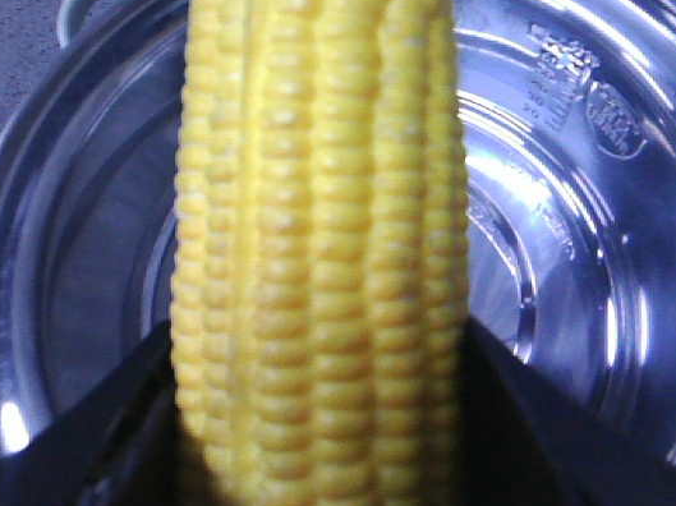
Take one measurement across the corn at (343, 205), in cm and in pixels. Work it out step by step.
Physical span ≈ 4.3 cm
Endpoints: (176, 205), (464, 205)
Apparent span = 464 − 176 = 288 px
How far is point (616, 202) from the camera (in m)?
0.22
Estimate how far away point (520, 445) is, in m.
0.07
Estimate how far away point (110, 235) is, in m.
0.23
